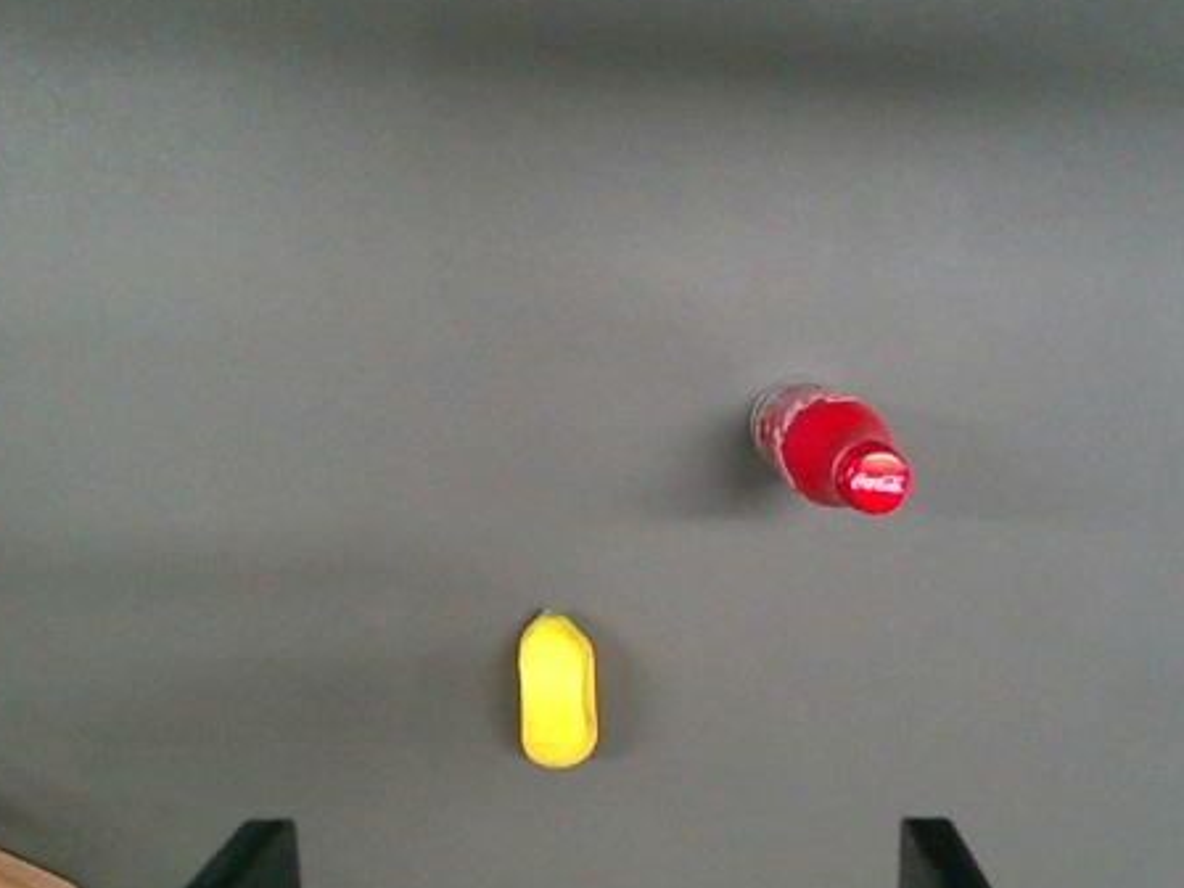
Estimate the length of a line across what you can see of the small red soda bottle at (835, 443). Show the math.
Physical span ≈ 5.2 cm
Opposite edges: (792, 488), (870, 409)
Apparent span = sqrt((870 - 792)^2 + (488 - 409)^2) = 111 px
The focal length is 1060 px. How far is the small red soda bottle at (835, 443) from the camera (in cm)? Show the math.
Distance from the camera = focal length * physical span / apparent span = 1060 * 5.2 / 111 = 49.7 cm
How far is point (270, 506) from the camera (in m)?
0.60
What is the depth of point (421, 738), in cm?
62.6
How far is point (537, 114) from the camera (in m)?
0.56
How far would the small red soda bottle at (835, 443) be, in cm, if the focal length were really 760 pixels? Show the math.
Distance from the camera = focal length * physical span / apparent span = 760 * 5.2 / 111 = 35.6 cm
